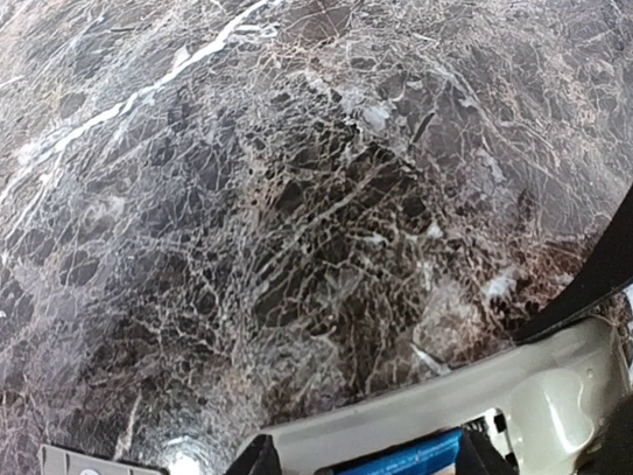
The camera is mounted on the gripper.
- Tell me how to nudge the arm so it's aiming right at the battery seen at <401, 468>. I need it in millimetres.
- 9 millimetres right and 6 millimetres down to line up with the battery seen at <401, 468>.
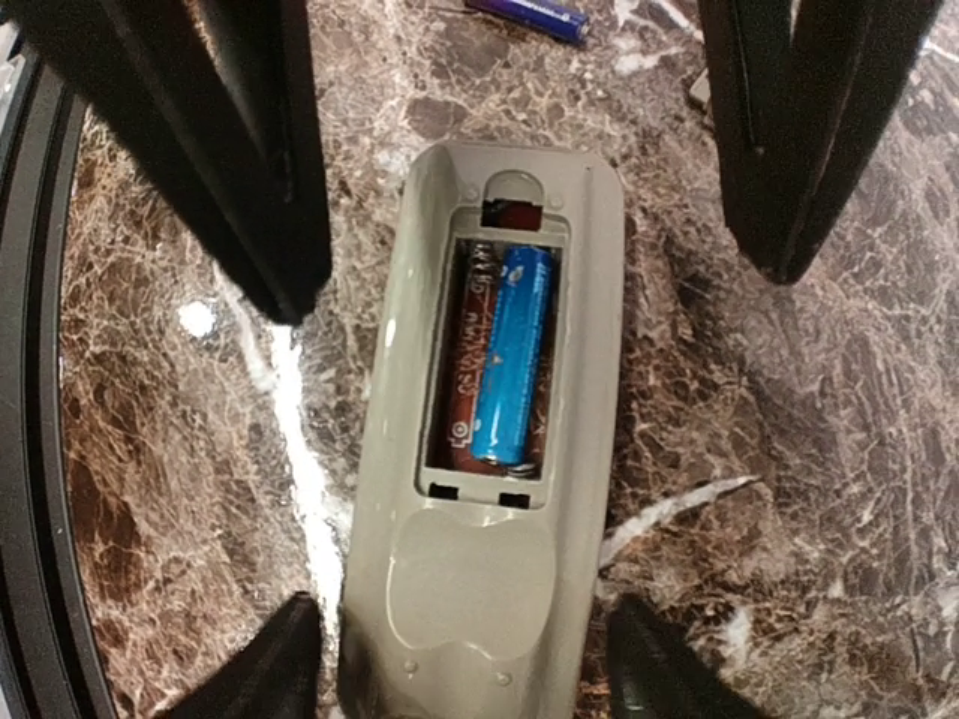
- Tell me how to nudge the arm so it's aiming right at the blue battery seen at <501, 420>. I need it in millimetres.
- 6 millimetres right and 38 millimetres up to line up with the blue battery seen at <501, 420>.
